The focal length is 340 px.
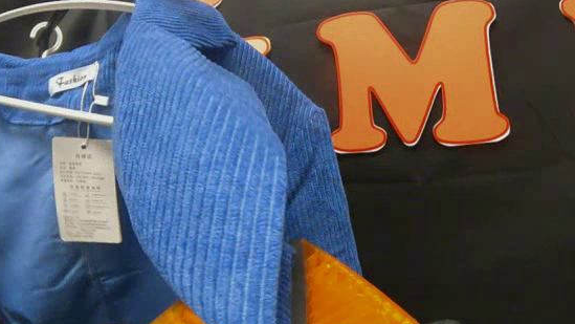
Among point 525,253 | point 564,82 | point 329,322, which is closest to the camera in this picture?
point 329,322

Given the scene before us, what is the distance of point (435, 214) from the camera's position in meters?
0.608

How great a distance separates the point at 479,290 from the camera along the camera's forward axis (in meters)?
0.578

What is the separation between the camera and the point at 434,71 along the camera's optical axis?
0.563 meters

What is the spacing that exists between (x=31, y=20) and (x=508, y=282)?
1.466 meters

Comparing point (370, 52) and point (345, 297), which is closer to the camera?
point (345, 297)

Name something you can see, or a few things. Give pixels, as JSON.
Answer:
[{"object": "garment", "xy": [212, 176]}, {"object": "hanger", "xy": [22, 103]}, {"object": "paper tag", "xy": [87, 188]}]

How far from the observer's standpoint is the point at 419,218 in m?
0.621

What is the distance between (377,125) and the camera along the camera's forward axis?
2.053ft

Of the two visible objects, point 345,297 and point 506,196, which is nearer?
point 345,297

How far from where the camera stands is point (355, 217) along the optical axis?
0.676m

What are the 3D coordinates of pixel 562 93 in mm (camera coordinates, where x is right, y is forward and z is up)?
(530, 465, 111)

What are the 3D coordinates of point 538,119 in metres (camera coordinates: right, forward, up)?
(0.476, 0.496, 0.063)

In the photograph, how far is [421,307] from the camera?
0.634 m

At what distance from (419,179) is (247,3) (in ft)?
1.951

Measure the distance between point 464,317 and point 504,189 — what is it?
1.115 feet

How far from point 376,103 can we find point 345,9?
0.762 ft

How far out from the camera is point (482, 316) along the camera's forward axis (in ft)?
1.897
